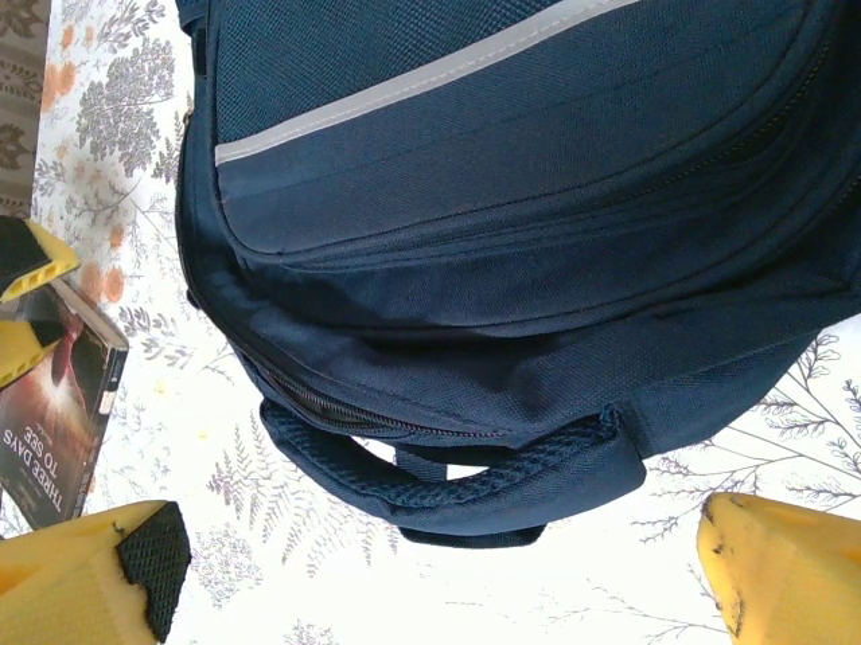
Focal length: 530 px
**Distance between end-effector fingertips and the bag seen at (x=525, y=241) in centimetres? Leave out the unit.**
9.8

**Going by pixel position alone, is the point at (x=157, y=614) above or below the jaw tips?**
below

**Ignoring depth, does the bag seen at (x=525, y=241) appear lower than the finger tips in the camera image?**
no

